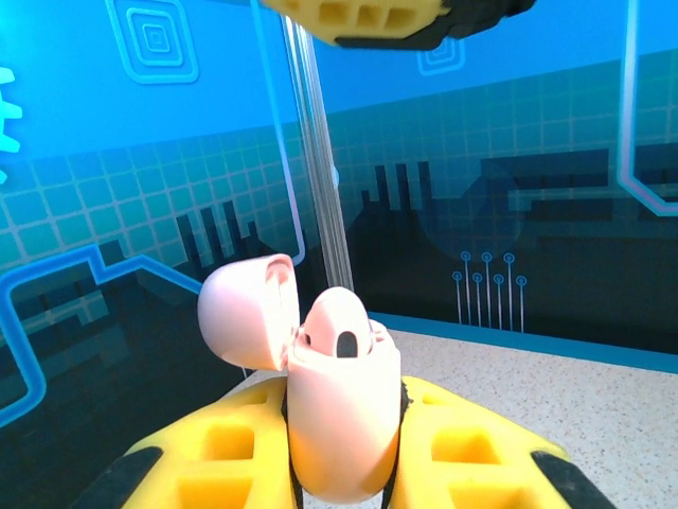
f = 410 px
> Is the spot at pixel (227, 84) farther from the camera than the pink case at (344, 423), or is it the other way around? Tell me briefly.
The spot at pixel (227, 84) lies farther out.
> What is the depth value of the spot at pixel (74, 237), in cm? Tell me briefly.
I'd say 48.4 cm.
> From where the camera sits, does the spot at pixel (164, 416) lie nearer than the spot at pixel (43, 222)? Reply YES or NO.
NO
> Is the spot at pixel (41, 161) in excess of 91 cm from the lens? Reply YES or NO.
NO
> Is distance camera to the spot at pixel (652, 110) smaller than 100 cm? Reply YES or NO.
YES
